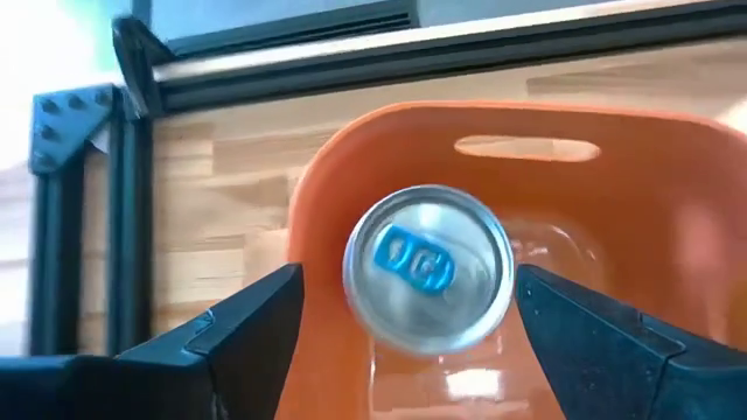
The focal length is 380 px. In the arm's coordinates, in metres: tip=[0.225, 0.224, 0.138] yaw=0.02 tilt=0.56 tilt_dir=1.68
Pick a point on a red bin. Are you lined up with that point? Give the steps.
Red bin: pixel (654, 152)
Spot straight below the gripper: (411, 280)
Error right in the image ≈ 0.112 m
Error up in the image ≈ 0.057 m
Image right, in the arm's axes = (cos(yaw), sin(yaw)) = (cos(0.02), sin(0.02)) = (1.000, 0.020)
Image up, in the arm's axes = (-sin(yaw), cos(yaw)) = (-0.020, 1.000)
Move = error right × image right + error up × image up = 0.112 × (1.000, 0.020) + 0.057 × (-0.020, 1.000) = (0.111, 0.059) m
Goal = tip + move = (0.225, 0.224) + (0.111, 0.059) = (0.336, 0.283) m
Length of the move = √(0.111² + 0.059²) = 0.126 m
Lined up (within 0.02 m)? 0.126 ≥ 0.02, so no
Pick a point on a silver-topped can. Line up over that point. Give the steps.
Silver-topped can: pixel (426, 268)
Spot straight below the gripper: (411, 280)
Error right in the image ≈ 0.005 m
Error up in the image ≈ 0.003 m
Image right, in the arm's axes = (cos(yaw), sin(yaw)) = (cos(0.02), sin(0.02)) = (1.000, 0.020)
Image up, in the arm's axes = (-sin(yaw), cos(yaw)) = (-0.020, 1.000)
Move = error right × image right + error up × image up = 0.005 × (1.000, 0.020) + 0.003 × (-0.020, 1.000) = (0.005, 0.003) m
Goal = tip + move = (0.225, 0.224) + (0.005, 0.003) = (0.230, 0.227) m
Length of the move = √(0.005² + 0.003²) = 0.006 m
Lined up before the move (within 0.02 m)? 0.006 < 0.02, so yes
